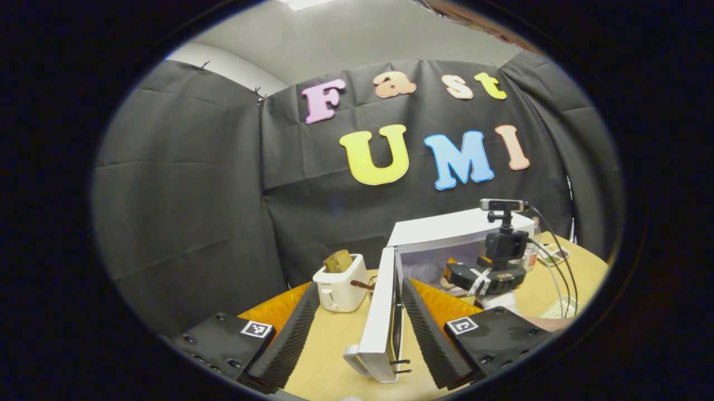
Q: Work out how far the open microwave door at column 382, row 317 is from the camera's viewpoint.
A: 8 inches
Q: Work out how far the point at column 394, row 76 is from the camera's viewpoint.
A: 35 inches
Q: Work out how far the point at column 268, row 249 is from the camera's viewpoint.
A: 32 inches
